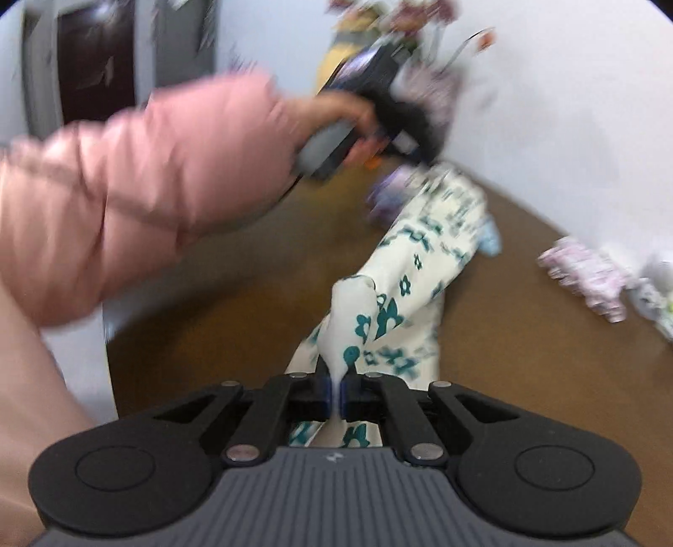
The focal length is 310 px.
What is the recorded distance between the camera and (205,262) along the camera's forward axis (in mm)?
350

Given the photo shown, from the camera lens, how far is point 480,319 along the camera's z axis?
0.329m

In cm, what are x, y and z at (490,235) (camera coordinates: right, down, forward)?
(23.9, -7.6, 44.8)

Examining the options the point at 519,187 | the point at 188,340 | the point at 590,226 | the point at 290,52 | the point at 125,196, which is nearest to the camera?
the point at 125,196

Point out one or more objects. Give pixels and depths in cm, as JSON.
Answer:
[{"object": "pink sleeve", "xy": [147, 189], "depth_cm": 18.1}]

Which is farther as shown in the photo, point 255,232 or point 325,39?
point 325,39

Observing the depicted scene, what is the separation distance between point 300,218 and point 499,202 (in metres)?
0.442

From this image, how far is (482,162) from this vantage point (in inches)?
26.66

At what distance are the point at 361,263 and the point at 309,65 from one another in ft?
3.931

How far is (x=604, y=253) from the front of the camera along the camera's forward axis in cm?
48.0

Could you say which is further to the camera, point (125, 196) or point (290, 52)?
point (290, 52)

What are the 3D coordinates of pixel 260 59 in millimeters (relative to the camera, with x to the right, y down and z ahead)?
(-454, -1296, 1428)

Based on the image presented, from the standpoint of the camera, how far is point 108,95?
217.1cm

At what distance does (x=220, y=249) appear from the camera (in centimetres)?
37.0

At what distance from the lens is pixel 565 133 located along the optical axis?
473mm

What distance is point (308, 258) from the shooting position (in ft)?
1.223

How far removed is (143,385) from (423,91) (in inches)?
30.88

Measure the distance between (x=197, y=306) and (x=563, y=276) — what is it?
507mm
